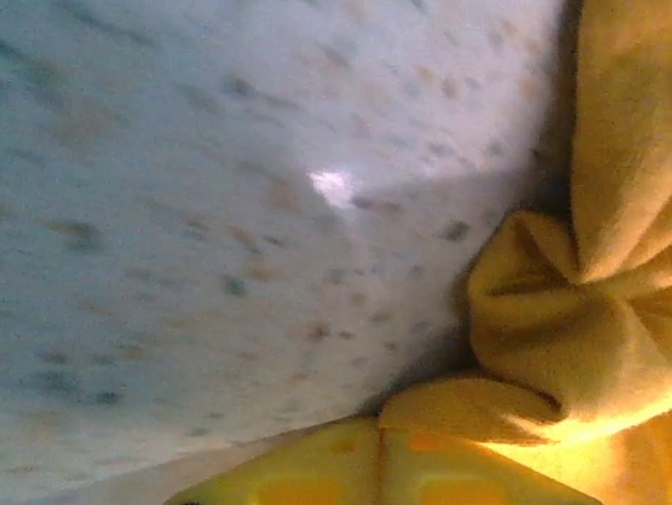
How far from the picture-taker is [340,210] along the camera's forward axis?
0.213ft

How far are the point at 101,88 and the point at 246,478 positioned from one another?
4.8 centimetres

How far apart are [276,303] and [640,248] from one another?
52 mm

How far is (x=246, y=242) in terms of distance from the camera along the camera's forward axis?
0.203ft

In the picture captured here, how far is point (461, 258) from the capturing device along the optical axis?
7.9cm

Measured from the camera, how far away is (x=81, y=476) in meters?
0.070

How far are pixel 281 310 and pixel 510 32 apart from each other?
1.65 inches

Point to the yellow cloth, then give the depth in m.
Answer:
(603, 313), 0.079 m

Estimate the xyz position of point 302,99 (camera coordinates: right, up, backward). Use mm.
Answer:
(-3, 15, -55)

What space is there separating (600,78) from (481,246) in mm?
27

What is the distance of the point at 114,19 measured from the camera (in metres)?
0.045

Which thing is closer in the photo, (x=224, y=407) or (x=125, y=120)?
(x=125, y=120)

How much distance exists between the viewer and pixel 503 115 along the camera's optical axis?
0.068m

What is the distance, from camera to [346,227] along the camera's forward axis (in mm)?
67

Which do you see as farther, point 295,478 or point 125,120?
point 295,478

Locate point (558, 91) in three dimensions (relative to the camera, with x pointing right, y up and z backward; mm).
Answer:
(28, 21, -70)

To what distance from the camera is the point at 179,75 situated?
49 millimetres
